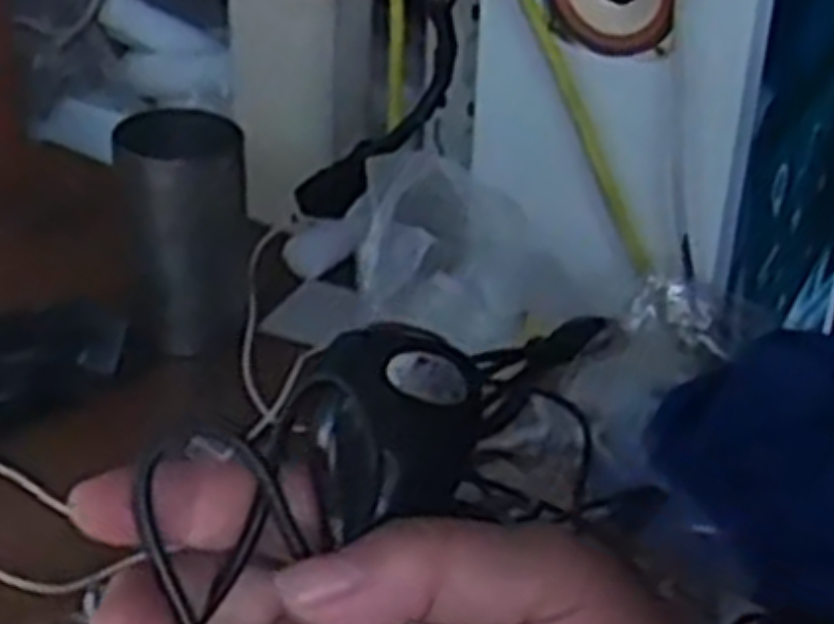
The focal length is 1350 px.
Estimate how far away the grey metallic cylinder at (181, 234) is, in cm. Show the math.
Edges: (175, 109), (194, 357)
True span ≈ 13.1 cm
Span in pixels = √((194 - 175)² + (357 - 109)²) = 249 px
Distance = focal length · true span / span in pixels = 1350 · 13.1 / 249 = 71.0 cm
